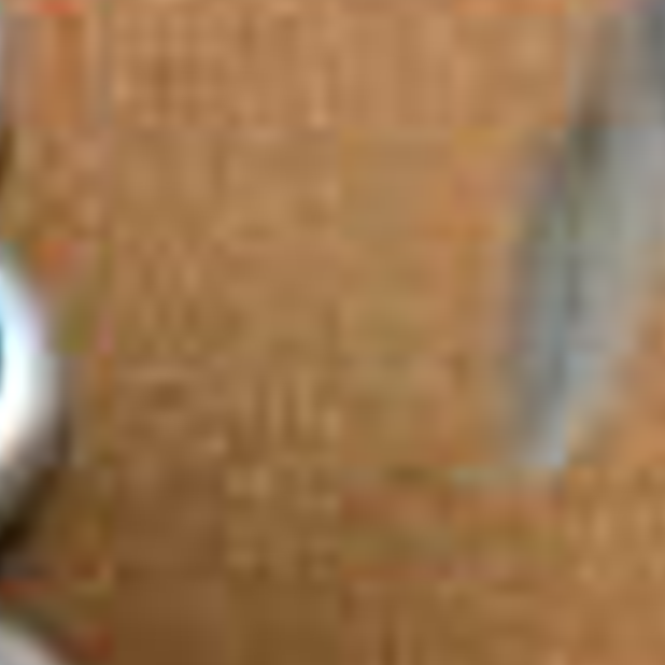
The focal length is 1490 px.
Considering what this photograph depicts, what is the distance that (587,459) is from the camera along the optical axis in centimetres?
33.7

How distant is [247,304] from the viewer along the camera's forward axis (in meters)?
0.34

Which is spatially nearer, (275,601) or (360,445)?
(275,601)

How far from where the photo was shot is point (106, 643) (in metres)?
0.30

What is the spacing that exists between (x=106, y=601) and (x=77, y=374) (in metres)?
0.05

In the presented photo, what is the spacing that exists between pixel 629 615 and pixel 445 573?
41 millimetres

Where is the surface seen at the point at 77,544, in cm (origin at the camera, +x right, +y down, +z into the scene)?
(-5.3, 4.4, 30.5)

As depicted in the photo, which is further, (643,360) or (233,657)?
(643,360)

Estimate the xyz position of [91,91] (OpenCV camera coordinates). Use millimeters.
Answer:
(-58, -58, 358)

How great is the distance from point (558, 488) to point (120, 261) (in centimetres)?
11.1

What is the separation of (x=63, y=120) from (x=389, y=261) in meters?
0.08

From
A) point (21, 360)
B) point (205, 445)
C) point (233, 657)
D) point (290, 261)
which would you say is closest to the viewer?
point (21, 360)

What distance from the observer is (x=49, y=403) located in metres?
0.28

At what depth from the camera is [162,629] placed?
0.984ft

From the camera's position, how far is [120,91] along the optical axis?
359 mm

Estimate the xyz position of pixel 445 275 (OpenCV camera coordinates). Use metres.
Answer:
(0.027, -0.013, 0.353)

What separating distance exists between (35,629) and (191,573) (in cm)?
3.4

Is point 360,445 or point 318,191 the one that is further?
point 318,191

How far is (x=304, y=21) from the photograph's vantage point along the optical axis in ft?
1.25

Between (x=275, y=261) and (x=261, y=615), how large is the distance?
0.09 metres

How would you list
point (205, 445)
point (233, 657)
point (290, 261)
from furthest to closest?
point (290, 261) → point (205, 445) → point (233, 657)

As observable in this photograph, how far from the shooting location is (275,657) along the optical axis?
30.2 centimetres

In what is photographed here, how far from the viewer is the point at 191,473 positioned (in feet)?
1.04
